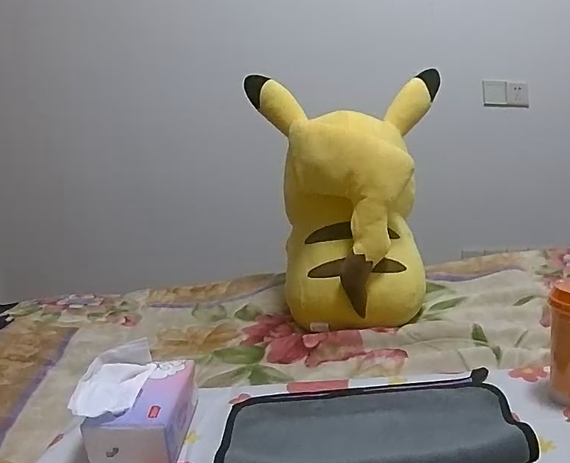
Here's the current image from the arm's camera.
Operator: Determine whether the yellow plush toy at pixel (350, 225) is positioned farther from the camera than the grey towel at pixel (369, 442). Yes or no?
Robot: yes
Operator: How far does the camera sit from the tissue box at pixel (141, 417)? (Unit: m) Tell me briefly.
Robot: The depth of the tissue box at pixel (141, 417) is 0.502m.
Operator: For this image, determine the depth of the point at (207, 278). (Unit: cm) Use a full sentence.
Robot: From the viewpoint of this photo, the point at (207, 278) is 196.0cm away.
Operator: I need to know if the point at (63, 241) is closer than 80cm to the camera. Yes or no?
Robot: no
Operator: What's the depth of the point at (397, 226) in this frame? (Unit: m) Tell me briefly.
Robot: The point at (397, 226) sits 0.937m from the camera.
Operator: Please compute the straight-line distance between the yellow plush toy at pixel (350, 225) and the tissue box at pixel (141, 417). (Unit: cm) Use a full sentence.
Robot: Measured point to point, the yellow plush toy at pixel (350, 225) and the tissue box at pixel (141, 417) are 49.4cm apart.
